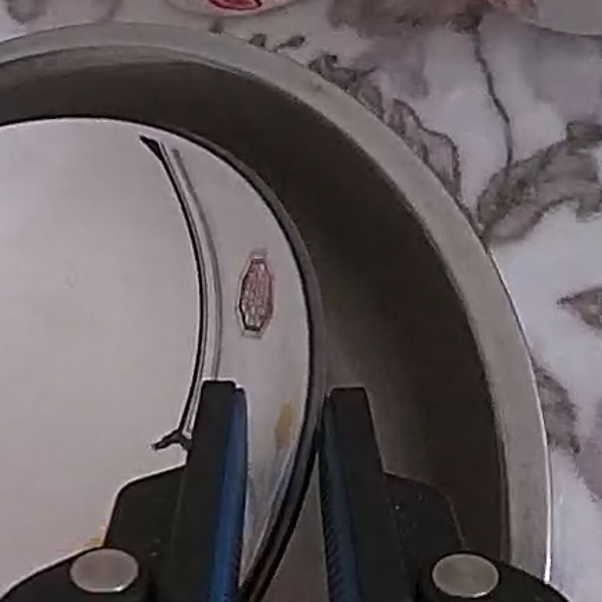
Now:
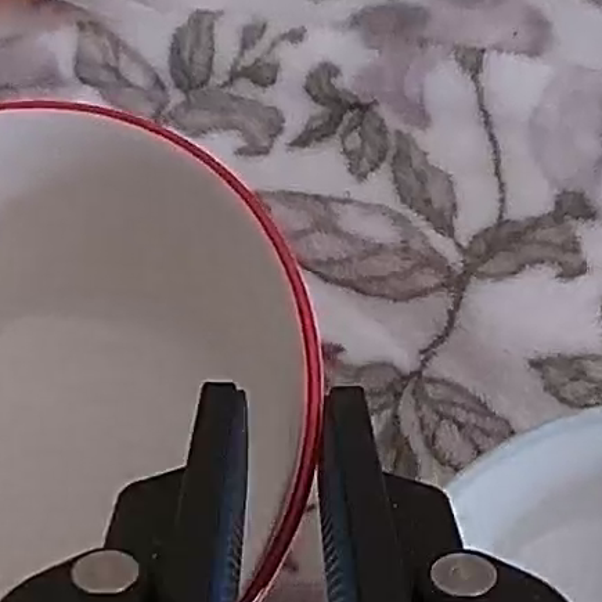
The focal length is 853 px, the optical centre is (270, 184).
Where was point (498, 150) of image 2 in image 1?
out of view
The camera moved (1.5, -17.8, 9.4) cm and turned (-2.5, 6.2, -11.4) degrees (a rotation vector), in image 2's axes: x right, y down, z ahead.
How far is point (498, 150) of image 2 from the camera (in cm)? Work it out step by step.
Same point in image 1: out of view, so can't triangulate
Depth ≈ 24.3 cm
